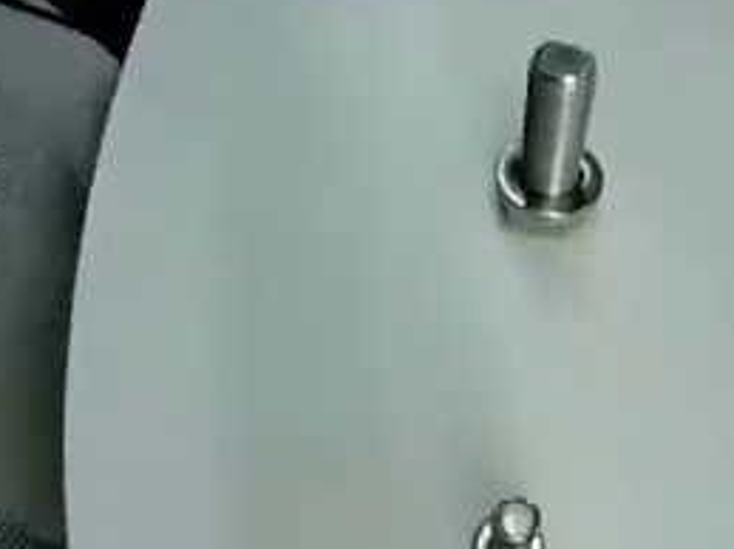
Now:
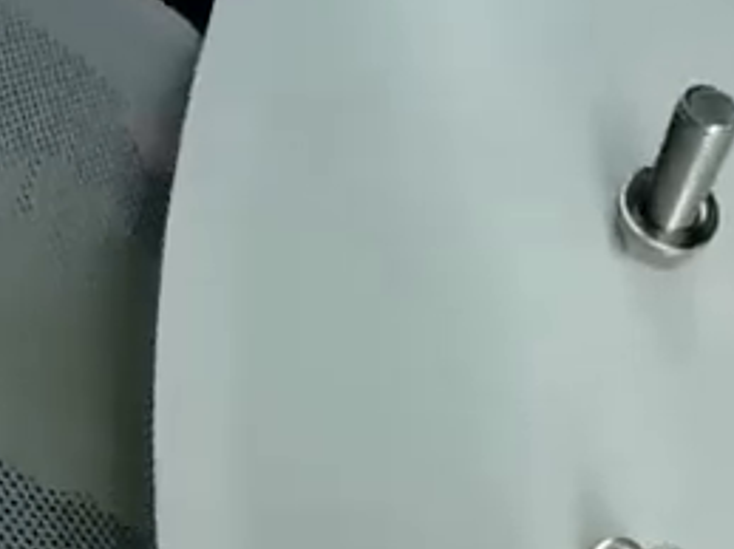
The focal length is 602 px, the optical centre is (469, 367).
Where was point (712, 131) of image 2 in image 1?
[568, 82]
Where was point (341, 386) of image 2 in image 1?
[231, 377]
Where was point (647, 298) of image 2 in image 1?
[531, 268]
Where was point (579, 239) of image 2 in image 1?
[464, 218]
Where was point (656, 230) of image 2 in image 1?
[537, 198]
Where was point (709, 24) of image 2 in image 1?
[608, 6]
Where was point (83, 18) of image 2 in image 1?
[7, 53]
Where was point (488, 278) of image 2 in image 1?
[372, 263]
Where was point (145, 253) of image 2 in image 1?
[67, 271]
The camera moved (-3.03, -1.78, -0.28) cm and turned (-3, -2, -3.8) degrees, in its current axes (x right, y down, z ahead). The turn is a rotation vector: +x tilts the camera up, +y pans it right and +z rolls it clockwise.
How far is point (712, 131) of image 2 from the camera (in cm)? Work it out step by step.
In image 1: (568, 82)
Lens distortion: too large to triangulate
Estimated depth ≈ 14.8 cm
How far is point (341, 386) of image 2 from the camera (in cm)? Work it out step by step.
In image 1: (231, 377)
Lens distortion: too large to triangulate
Estimated depth ≈ 19.4 cm
